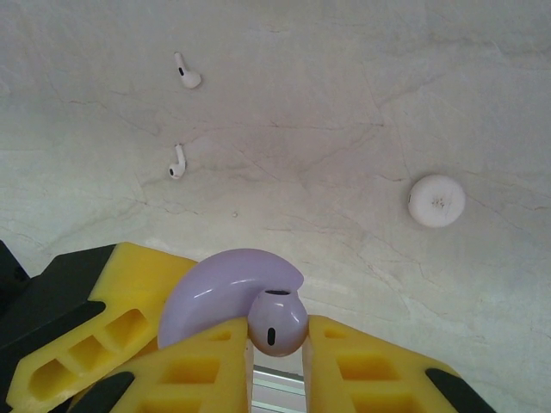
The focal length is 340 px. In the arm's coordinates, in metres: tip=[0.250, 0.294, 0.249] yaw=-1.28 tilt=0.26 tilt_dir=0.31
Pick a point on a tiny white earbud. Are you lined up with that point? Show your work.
Tiny white earbud: pixel (190, 77)
Going straight down, the gripper lands at: (276, 335)
Gap right in the picture ~ -0.073 m
Gap up in the picture ~ 0.108 m
Picture right, in the arm's axes = (cos(yaw), sin(yaw)) = (cos(-1.28), sin(-1.28)) = (0.287, -0.958)
Picture up, in the arm's axes = (-sin(yaw), cos(yaw)) = (0.958, 0.287)
Move = gap right * picture right + gap up * picture up = -0.073 * (0.287, -0.958) + 0.108 * (0.958, 0.287) = (0.083, 0.101) m
New position = tip + move = (0.250, 0.294) + (0.083, 0.101) = (0.333, 0.395) m
Distance to move = sqrt(0.083**2 + 0.101**2) = 0.131 m
Lined up (within 0.02 m)? 0.131 >= 0.02, so no
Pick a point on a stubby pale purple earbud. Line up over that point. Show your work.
Stubby pale purple earbud: pixel (278, 316)
Going straight down, the gripper lands at: (276, 335)
Gap right in the picture ~ 0.001 m
Gap up in the picture ~ 0.010 m
Picture right, in the arm's axes = (cos(yaw), sin(yaw)) = (cos(-1.28), sin(-1.28)) = (0.287, -0.958)
Picture up, in the arm's axes = (-sin(yaw), cos(yaw)) = (0.958, 0.287)
Move = gap right * picture right + gap up * picture up = 0.001 * (0.287, -0.958) + 0.010 * (0.958, 0.287) = (0.010, 0.002) m
New position = tip + move = (0.250, 0.294) + (0.010, 0.002) = (0.260, 0.296) m
Distance to move = sqrt(0.010**2 + 0.002**2) = 0.010 m
Lined up already (within 0.02 m)? 0.010 < 0.02, so yes
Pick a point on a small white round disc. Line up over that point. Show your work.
Small white round disc: pixel (436, 197)
Going straight down, the gripper lands at: (276, 335)
Gap right in the picture ~ 0.143 m
Gap up in the picture ~ 0.001 m
Picture right, in the arm's axes = (cos(yaw), sin(yaw)) = (cos(-1.28), sin(-1.28)) = (0.287, -0.958)
Picture up, in the arm's axes = (-sin(yaw), cos(yaw)) = (0.958, 0.287)
Move = gap right * picture right + gap up * picture up = 0.143 * (0.287, -0.958) + 0.001 * (0.958, 0.287) = (0.042, -0.137) m
New position = tip + move = (0.250, 0.294) + (0.042, -0.137) = (0.292, 0.157) m
Distance to move = sqrt(0.042**2 + (-0.137)**2) = 0.143 m
Lined up already (within 0.02 m)? 0.143 >= 0.02, so no
